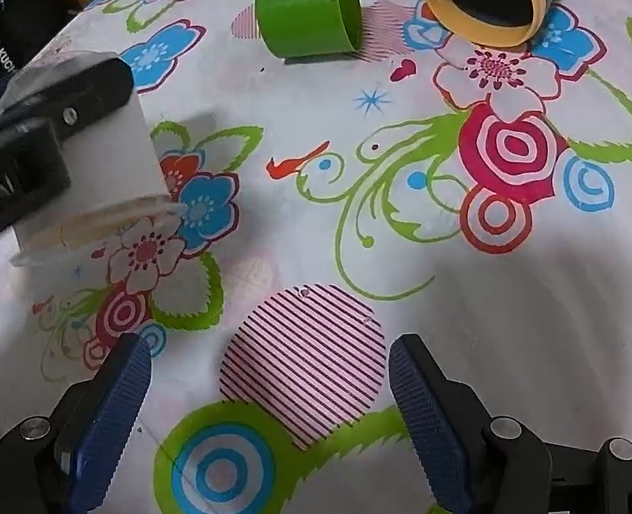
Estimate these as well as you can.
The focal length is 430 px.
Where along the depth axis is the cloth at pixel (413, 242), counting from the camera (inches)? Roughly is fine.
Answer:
6in
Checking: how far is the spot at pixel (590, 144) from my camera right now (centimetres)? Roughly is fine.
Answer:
16cm
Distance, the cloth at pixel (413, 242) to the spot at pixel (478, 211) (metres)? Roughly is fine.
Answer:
0.03m
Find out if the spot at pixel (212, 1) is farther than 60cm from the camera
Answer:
Nope
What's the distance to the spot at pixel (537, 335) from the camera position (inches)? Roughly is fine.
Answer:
5in
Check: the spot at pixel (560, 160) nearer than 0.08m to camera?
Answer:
Nope
